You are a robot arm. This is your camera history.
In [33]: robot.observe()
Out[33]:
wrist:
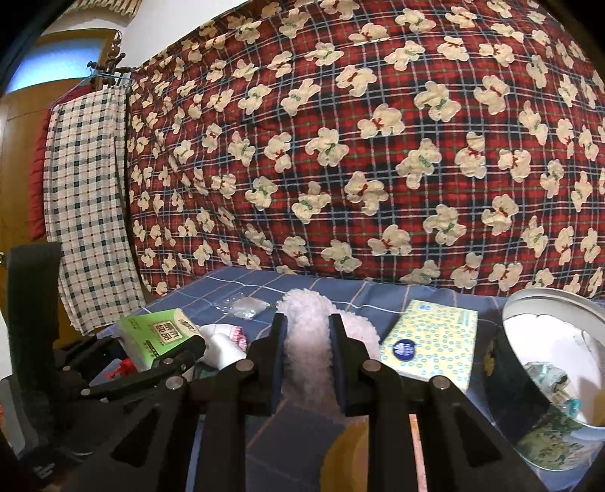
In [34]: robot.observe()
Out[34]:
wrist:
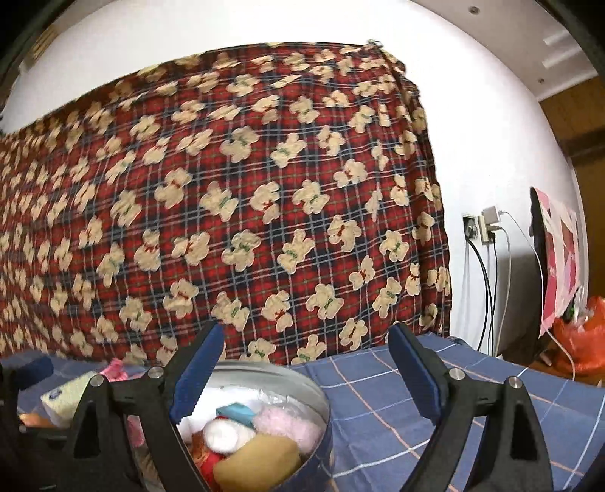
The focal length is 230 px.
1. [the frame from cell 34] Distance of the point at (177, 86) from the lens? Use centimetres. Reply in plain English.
It's 37.1 cm away.
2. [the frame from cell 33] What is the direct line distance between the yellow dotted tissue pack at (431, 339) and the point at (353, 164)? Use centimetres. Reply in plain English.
Best guess: 29.1 cm.
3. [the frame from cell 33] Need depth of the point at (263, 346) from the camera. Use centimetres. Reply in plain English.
The point at (263, 346) sits about 8.9 cm away.
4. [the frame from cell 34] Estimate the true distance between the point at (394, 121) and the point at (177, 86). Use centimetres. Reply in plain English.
Roughly 56.3 cm.
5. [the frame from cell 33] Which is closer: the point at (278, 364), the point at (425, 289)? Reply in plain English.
Should be the point at (278, 364).
